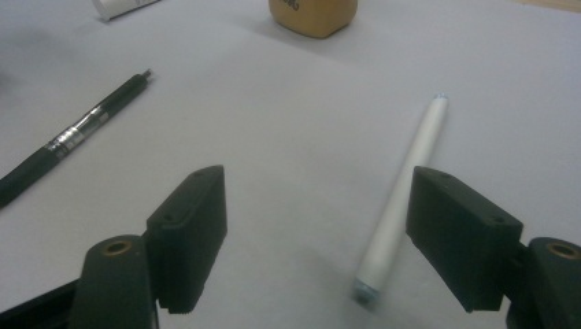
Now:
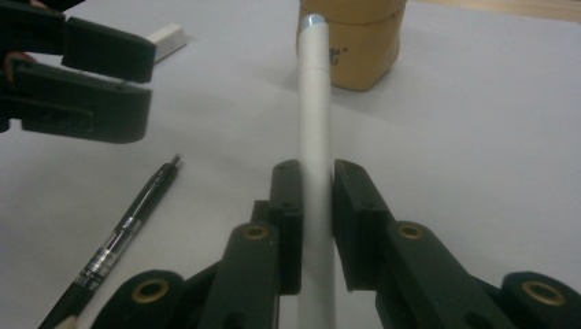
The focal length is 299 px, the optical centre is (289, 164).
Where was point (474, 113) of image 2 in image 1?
[413, 61]
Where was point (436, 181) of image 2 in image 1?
[365, 105]
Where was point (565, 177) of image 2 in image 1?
[471, 109]
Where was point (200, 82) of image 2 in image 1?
[181, 23]
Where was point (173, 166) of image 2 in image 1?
[144, 78]
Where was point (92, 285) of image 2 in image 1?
[58, 153]
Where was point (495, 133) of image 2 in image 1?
[425, 76]
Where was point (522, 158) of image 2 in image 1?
[442, 94]
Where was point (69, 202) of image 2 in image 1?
[48, 100]
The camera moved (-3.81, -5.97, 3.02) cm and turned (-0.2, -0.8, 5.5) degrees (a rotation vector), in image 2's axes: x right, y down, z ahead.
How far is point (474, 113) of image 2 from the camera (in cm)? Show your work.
Match in image 1: (413, 61)
Lens distortion: small
Corrected for the turn = (413, 61) rotated by (0.2, 0.8, -5.5) degrees = (407, 48)
Disparity in x = 407 - 474 = -67 px
Pixels from centre = 407 - 289 = 118 px
Depth = (focal length × move right - pixels from centre × move ahead) / disparity = (299 × (-3.81) - 118 × 3.02) / (-67) = (-1139.19 - 356.36) / (-67) = -1495.55 / (-67) = 22.3 cm
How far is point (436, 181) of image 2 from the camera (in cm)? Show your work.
Match in image 1: (365, 105)
Lens distortion: small
Corrected for the turn = (365, 105) rotated by (0.2, 0.8, -5.5) degrees = (363, 96)
Disparity in y = 96 - 181 = -85 px
Pixels from centre = 96 - 164 = -68 px
Depth = (focal length × move down - pixels from centre × move ahead) / disparity = (299 × (-5.97) - (-68) × 3.02) / (-85) = (-1785.03 - (-205.36)) / (-85) = -1579.67 / (-85) = 18.6 cm
